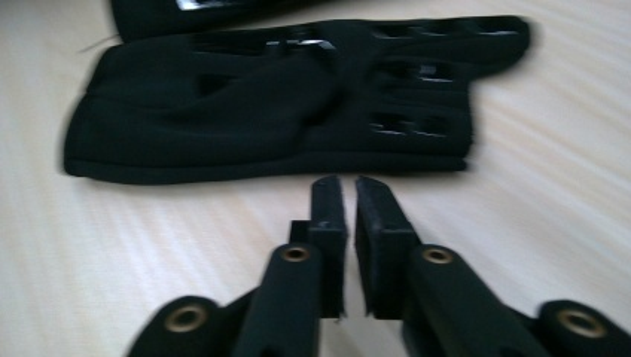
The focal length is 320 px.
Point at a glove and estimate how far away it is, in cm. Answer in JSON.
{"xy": [329, 95], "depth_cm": 14.0}
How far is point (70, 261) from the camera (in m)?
0.137
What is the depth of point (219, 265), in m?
0.129
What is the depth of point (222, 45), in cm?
16.6
